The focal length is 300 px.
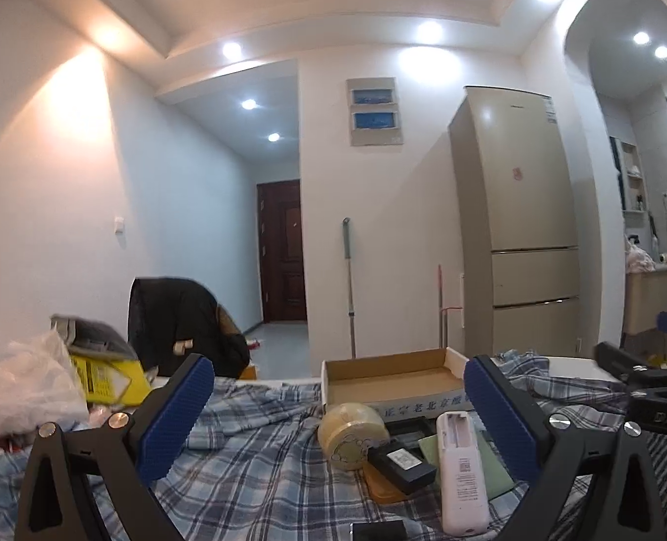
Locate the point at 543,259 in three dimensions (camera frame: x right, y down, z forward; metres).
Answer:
(0.985, -0.052, 1.170)

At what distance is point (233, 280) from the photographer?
3.639m

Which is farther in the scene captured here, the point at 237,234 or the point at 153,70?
the point at 237,234

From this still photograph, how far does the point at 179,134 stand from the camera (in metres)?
2.400

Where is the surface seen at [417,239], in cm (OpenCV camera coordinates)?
(49.5, -18.5, 172.3)

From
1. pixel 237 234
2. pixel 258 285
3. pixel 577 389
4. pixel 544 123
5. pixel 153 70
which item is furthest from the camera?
pixel 258 285

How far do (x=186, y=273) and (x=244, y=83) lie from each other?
5.768 feet

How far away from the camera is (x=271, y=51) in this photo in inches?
68.51

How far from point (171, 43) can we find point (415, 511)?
2.639 metres

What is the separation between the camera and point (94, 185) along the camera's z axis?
1.403 meters

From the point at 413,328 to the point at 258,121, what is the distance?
2646 millimetres

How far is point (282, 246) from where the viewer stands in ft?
14.823

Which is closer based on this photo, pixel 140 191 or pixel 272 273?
pixel 140 191

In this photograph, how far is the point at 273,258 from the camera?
14.927 ft

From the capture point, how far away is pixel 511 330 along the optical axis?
1.206 metres

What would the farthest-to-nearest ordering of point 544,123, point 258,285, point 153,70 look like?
point 258,285
point 153,70
point 544,123

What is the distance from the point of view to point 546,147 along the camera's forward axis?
113.3 centimetres

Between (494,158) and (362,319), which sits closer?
(494,158)

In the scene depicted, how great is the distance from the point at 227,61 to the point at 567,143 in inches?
96.23

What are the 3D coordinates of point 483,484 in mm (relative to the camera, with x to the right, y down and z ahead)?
(127, 184, 187)

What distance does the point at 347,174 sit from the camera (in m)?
1.762

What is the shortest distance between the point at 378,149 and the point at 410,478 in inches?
70.58

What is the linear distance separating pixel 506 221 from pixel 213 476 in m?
1.382
